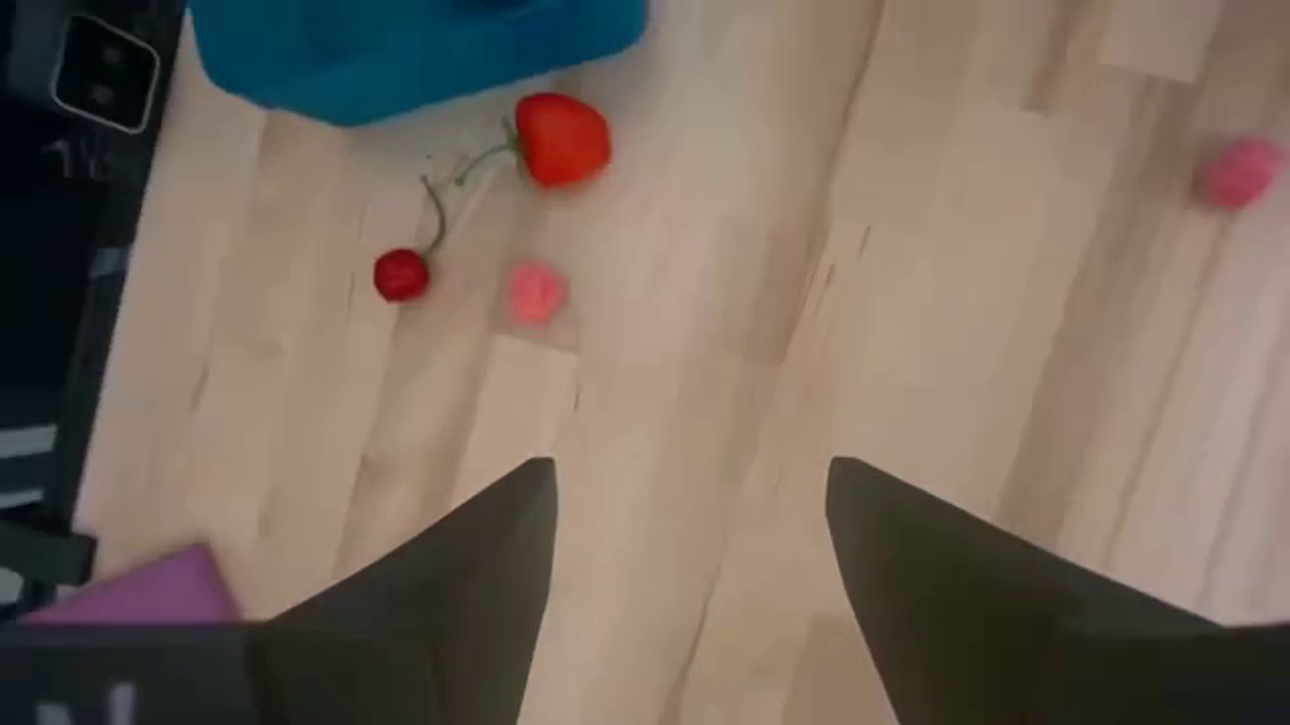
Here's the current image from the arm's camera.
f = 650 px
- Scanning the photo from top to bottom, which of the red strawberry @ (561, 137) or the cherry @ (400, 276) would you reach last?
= the cherry
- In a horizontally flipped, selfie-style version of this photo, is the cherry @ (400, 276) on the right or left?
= right
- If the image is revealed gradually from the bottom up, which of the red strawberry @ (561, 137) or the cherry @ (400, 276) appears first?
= the cherry
